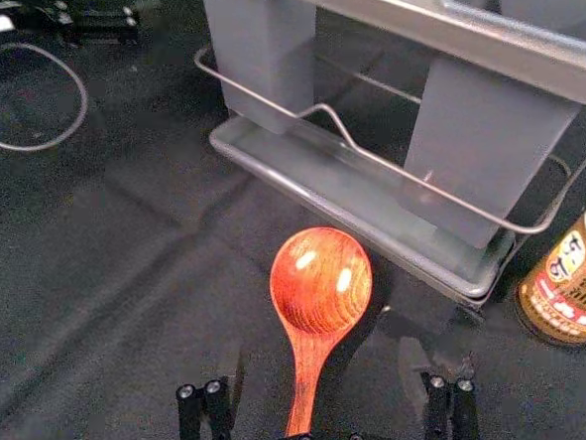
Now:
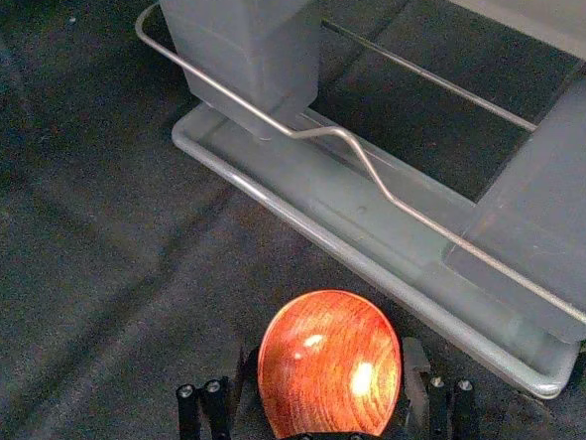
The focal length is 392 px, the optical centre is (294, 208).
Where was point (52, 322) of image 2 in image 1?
[120, 261]
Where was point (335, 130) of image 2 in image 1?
[322, 106]
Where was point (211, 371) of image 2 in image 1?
[236, 292]
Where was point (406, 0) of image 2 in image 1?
[381, 54]
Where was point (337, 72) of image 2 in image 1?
[330, 101]
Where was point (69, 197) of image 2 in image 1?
[133, 181]
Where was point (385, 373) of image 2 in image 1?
[359, 279]
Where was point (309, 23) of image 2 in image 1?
[306, 53]
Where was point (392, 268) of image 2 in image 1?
[367, 223]
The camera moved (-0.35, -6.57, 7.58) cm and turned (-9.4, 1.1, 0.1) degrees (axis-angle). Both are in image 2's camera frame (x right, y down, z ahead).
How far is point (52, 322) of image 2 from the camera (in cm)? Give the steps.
In image 1: (120, 261)
Lens distortion: small
Corrected for the turn = (120, 261) rotated by (9.4, -1.1, -0.1) degrees = (113, 197)
Disparity in y = 197 − 322 = -125 px
Pixels from centre = 197 − 208 = -11 px
Depth = (focal length × move down − pixels from centre × move ahead) / disparity = (392 × (-6.57) − (-11) × 7.58) / (-125) = (-2575.44 − (-83.38)) / (-125) = -2492.06 / (-125) = 19.9 cm
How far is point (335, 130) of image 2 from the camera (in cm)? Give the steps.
In image 1: (322, 106)
Lens distortion: small
Corrected for the turn = (322, 106) rotated by (9.4, -1.1, -0.1) degrees = (316, 34)
Disparity in y = 34 − 130 = -96 px
Pixels from centre = 34 − 208 = -174 px
Depth = (focal length × move down − pixels from centre × move ahead) / disparity = (392 × (-6.57) − (-174) × 7.58) / (-96) = (-2575.44 − (-1318.92)) / (-96) = -1256.52 / (-96) = 13.1 cm
